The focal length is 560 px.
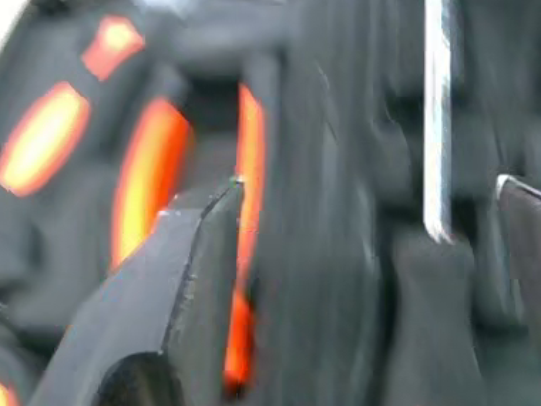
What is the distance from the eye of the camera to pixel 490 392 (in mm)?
117

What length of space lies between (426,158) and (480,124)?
0.017 metres

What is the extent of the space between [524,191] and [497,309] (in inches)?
1.41

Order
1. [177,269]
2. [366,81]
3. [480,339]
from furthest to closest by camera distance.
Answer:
[366,81] → [480,339] → [177,269]

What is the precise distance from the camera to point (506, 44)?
15.2 cm

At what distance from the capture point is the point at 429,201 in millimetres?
140

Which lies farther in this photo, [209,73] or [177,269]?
[209,73]

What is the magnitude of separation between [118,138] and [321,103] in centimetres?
6.7

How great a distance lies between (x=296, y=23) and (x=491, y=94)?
6.6 cm

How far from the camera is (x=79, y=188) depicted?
0.177 metres

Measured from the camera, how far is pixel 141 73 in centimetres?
19.1

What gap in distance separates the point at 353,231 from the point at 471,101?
50mm

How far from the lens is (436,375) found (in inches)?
4.70

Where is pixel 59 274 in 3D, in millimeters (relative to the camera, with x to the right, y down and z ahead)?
(-60, 20, 168)

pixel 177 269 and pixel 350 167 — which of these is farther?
pixel 350 167

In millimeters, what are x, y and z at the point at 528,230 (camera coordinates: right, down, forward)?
(46, 5, 97)

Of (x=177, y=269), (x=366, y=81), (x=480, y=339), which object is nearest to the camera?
(x=177, y=269)

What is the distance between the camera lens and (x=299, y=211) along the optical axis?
0.475ft

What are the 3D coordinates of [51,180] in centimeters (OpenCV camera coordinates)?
(-6.7, -0.7, 18.2)

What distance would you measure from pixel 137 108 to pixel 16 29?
7.6cm

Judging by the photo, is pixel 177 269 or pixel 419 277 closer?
pixel 177 269

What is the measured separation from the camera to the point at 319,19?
17.3cm

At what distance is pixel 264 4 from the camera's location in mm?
188
